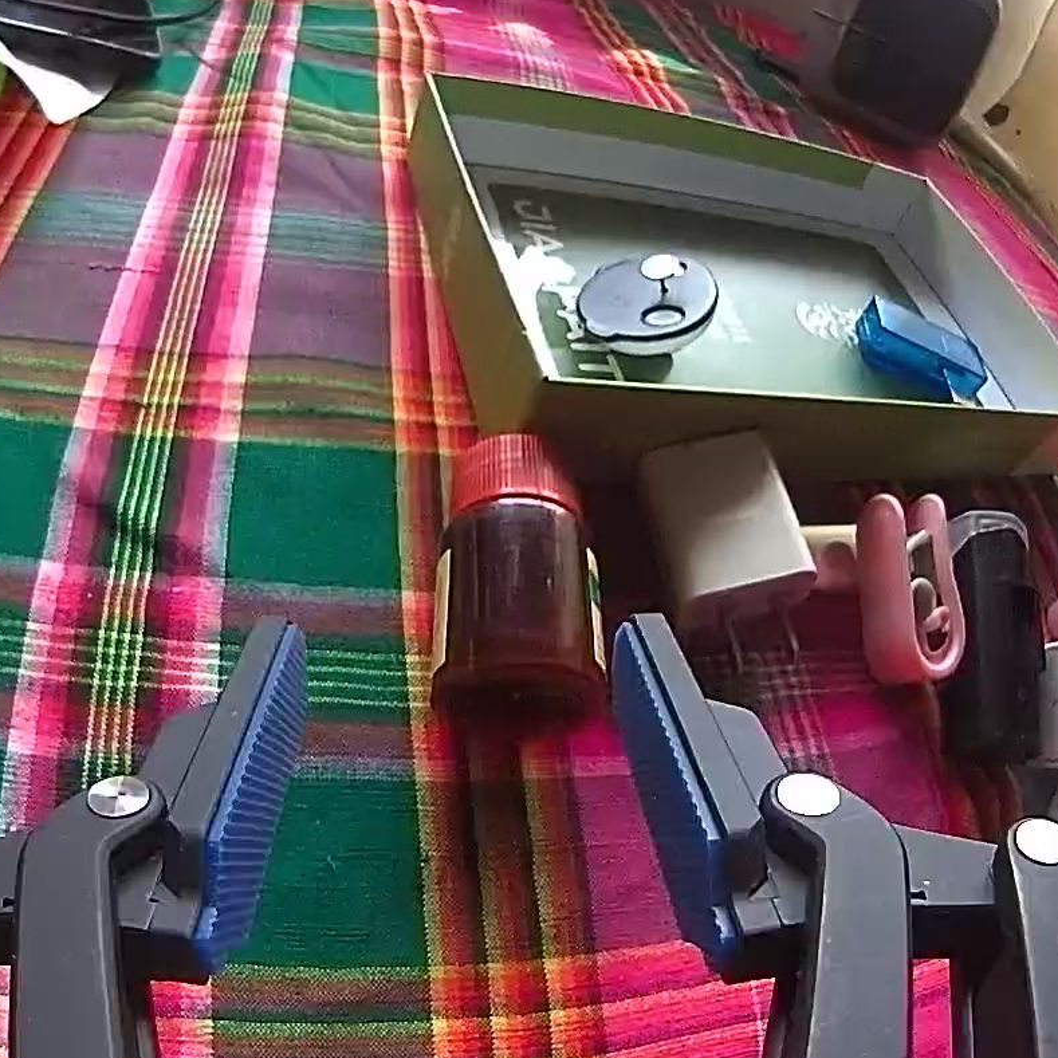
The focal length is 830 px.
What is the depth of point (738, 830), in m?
0.07
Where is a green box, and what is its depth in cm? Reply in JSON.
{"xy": [534, 187], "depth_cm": 28.7}
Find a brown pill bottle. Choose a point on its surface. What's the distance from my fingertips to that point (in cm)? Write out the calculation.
Where the fingertips would meet: pixel (451, 639), depth ≈ 13.1 cm
Brown pill bottle: pixel (519, 628), depth ≈ 13.7 cm
Ahead = object depth - fingertip depth = 13.7 - 13.1 = 0.6 cm
Right of the fingertips ≈ 1.1 cm
Down from the fingertips ≈ 0.0 cm
Straight-line distance = sqrt(ahead^2 + right^2 + down^2) = sqrt(0.6^2 + 1.1^2 + 0.0^2) = 1.3 cm
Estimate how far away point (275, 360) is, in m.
0.20
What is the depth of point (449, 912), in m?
0.13
